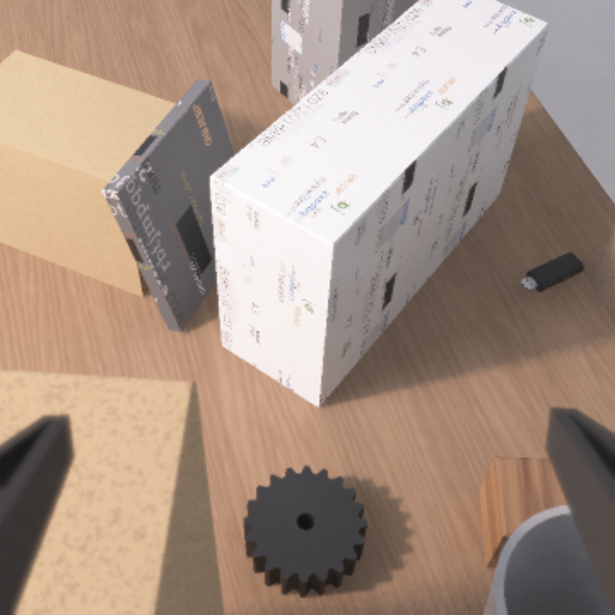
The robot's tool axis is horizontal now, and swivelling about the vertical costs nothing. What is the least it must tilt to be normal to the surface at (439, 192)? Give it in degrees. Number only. 0
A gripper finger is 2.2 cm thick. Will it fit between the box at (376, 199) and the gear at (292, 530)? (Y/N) Y
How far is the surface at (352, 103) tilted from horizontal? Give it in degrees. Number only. 0
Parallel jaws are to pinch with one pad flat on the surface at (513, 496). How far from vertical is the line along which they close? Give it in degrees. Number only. 0
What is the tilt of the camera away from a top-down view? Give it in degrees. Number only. 38
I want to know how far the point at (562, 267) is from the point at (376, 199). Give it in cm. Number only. 17.6
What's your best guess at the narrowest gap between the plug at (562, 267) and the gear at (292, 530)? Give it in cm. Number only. 16.2
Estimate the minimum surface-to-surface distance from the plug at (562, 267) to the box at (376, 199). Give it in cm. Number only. 4.3
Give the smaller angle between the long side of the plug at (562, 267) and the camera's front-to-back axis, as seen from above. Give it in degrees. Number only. 57
